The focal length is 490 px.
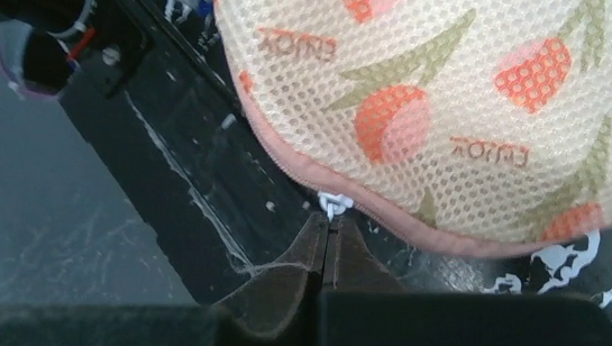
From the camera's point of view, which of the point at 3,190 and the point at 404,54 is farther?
the point at 3,190

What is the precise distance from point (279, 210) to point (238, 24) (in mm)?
221

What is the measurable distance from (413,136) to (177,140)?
0.299m

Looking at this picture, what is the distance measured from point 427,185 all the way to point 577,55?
5.6 centimetres

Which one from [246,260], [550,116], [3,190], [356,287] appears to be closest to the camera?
[356,287]

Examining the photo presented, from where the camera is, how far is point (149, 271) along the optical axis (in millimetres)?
406

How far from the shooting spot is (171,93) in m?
0.418

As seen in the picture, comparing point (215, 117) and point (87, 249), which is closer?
point (215, 117)

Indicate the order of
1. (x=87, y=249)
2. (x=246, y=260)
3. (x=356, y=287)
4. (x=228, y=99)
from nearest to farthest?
(x=356, y=287)
(x=246, y=260)
(x=228, y=99)
(x=87, y=249)

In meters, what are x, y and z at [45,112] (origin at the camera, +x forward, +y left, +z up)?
(0.494, 0.249, 0.058)

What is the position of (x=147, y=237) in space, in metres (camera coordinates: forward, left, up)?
(0.411, 0.127, -0.052)

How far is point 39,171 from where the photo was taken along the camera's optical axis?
48.8 cm

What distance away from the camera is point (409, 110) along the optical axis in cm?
14.1

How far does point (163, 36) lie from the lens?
16.98 inches

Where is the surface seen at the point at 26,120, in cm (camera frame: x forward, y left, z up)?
(50.8, 27.5, 5.2)

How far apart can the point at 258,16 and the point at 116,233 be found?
1.098 feet

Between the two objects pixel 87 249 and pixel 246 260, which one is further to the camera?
pixel 87 249

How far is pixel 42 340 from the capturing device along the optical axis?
34mm

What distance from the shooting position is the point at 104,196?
44.0 cm

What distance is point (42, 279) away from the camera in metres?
0.470

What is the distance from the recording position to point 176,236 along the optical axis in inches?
15.55

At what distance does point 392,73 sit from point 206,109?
27.9 centimetres

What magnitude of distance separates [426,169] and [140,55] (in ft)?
1.178
